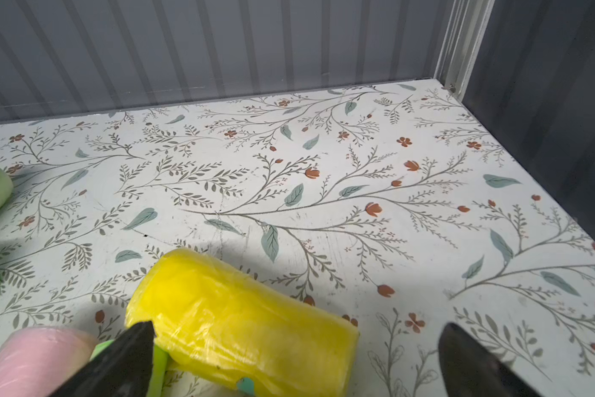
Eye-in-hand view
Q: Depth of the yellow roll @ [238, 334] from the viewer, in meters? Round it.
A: approx. 0.15 meters
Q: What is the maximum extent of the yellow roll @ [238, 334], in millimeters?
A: approx. 131 millimeters
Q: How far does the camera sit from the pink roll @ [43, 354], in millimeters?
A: approx. 150 millimeters
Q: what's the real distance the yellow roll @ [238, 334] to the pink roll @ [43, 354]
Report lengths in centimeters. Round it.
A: approx. 10 centimeters
